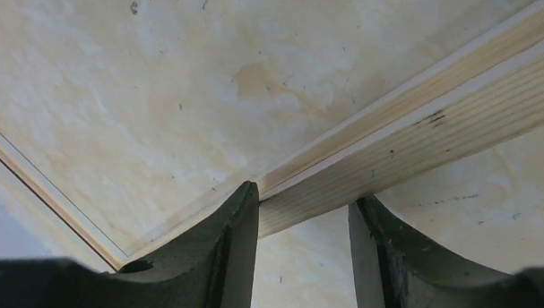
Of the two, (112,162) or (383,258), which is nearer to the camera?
(383,258)

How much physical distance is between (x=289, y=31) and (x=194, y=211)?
0.136 meters

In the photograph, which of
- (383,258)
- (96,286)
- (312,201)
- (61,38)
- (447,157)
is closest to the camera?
(96,286)

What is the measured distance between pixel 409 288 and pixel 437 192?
0.078m

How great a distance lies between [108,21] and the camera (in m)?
0.168

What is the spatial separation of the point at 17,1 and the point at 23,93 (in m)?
0.075

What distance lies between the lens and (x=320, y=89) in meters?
0.130

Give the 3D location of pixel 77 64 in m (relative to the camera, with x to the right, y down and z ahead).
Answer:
(-0.097, -0.045, 0.201)

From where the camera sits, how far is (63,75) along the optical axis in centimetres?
21.5

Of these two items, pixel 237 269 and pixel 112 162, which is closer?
pixel 237 269

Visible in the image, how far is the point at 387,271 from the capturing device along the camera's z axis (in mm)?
76

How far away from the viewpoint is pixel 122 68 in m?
0.183

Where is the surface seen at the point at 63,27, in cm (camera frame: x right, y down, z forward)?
(-9.8, -6.0, 18.9)

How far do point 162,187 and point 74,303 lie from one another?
7.84 inches

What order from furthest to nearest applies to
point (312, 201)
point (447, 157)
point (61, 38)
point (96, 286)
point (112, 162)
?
point (112, 162), point (61, 38), point (312, 201), point (447, 157), point (96, 286)

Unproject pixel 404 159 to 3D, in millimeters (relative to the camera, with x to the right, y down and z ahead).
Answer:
(41, 2, 115)

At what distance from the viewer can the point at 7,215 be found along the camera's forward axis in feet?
1.515

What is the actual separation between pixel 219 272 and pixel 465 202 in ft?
0.293

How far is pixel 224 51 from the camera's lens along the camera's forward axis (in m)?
0.143

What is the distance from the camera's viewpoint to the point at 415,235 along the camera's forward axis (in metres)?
0.091

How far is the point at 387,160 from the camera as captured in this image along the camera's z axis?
11.8 centimetres

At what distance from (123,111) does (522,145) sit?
7.06 inches

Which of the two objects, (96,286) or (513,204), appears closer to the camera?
(96,286)
